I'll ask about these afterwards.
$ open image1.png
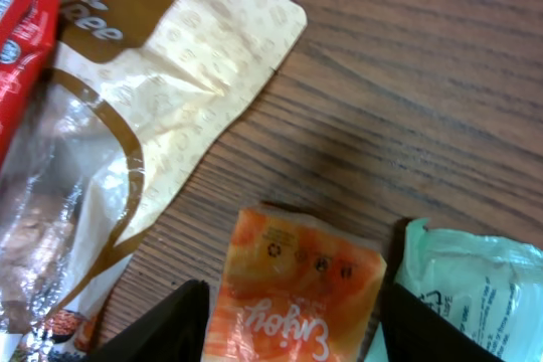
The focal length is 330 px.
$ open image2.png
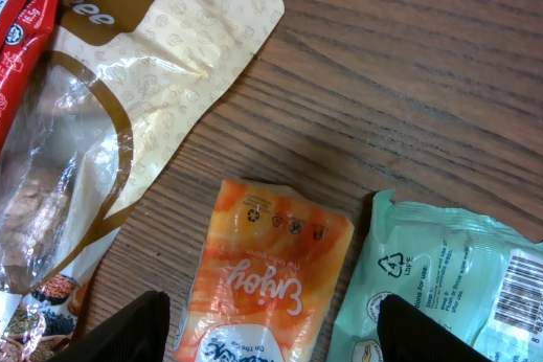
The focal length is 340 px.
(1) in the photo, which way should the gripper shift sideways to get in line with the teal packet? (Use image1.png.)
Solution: Right.
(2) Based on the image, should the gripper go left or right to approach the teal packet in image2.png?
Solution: Right.
